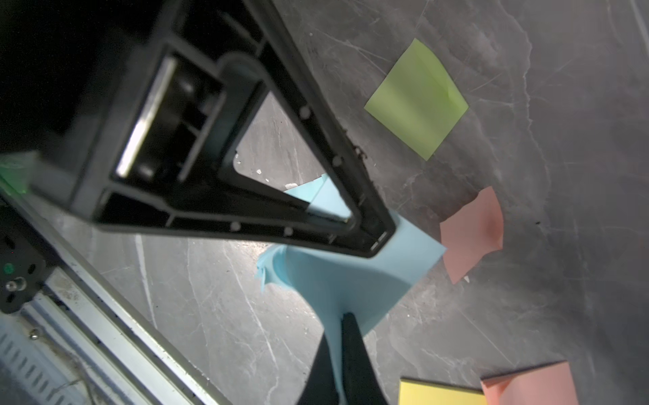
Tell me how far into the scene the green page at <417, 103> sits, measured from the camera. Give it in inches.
The green page at <417, 103> sits about 8 in away.
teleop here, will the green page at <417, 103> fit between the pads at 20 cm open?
yes
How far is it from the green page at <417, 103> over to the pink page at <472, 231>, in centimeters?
roughly 12 cm
